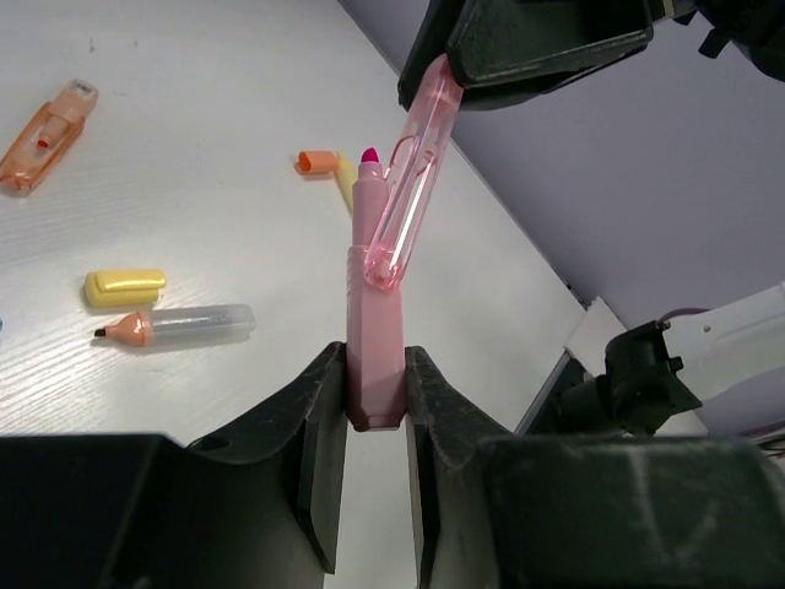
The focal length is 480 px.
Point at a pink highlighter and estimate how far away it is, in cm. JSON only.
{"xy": [374, 313], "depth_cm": 12.4}
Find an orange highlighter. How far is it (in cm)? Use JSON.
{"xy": [55, 125], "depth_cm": 33.8}
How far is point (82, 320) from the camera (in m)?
0.292
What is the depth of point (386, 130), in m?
0.638
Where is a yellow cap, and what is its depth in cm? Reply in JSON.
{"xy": [107, 287], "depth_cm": 29.6}
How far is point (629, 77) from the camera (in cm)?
64.1
